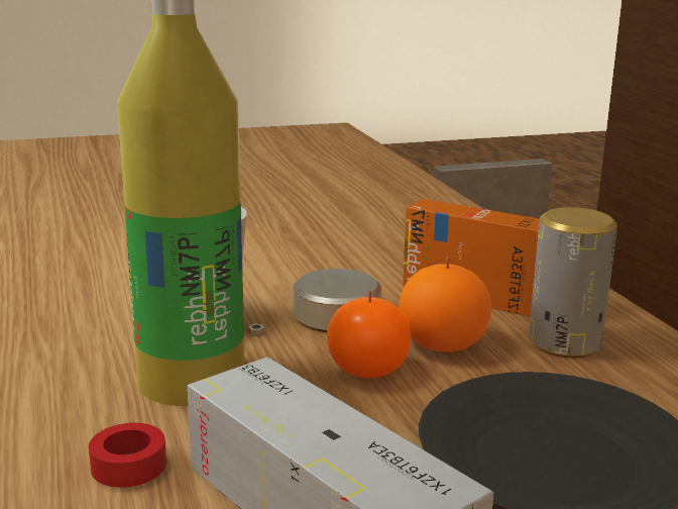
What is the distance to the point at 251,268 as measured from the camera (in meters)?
0.99

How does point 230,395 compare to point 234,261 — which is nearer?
point 230,395

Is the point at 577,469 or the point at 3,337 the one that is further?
the point at 3,337

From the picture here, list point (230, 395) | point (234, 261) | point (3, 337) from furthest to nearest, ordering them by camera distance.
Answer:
point (3, 337)
point (234, 261)
point (230, 395)

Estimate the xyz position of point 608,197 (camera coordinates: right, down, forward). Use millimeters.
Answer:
(728, -154, 2400)

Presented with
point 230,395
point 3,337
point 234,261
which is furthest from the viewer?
point 3,337

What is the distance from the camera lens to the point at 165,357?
0.69m

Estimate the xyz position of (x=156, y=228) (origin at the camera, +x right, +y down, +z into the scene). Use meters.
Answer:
(-0.133, -0.019, 0.656)

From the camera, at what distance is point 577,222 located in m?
0.76

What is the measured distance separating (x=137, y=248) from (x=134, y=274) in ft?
0.08

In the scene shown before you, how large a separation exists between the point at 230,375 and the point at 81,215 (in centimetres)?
61.7

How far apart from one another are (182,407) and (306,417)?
0.17 metres

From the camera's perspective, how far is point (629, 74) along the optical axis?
2266 mm

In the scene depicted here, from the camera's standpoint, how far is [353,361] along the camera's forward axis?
2.370ft

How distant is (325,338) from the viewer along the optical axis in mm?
822

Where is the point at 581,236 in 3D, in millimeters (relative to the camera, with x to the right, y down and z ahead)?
(204, -15, 748)

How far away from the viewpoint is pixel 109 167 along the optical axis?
138.8cm

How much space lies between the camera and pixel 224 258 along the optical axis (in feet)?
2.23

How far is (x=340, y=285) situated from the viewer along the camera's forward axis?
33.55 inches

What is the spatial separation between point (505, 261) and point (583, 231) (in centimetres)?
13.1

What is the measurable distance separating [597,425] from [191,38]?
1.357 ft

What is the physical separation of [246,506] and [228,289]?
0.18m

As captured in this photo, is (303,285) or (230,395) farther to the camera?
(303,285)
